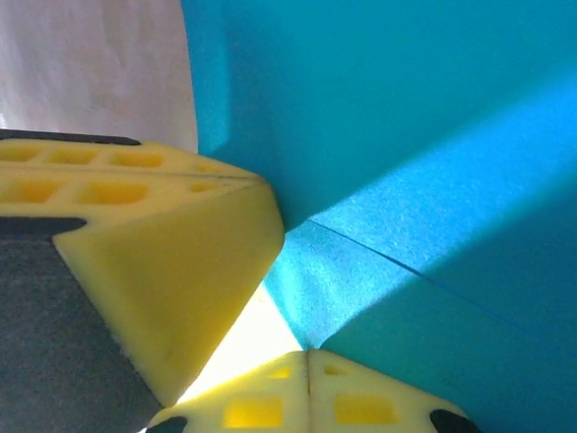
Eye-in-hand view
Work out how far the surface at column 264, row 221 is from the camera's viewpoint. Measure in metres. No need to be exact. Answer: 0.08
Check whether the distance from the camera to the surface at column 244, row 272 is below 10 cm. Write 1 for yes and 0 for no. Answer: 1
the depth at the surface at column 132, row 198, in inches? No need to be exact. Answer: 3
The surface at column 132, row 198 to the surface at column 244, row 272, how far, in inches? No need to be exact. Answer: 1
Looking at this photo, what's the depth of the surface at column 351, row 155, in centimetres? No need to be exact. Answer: 7
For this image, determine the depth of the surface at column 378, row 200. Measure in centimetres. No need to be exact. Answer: 6
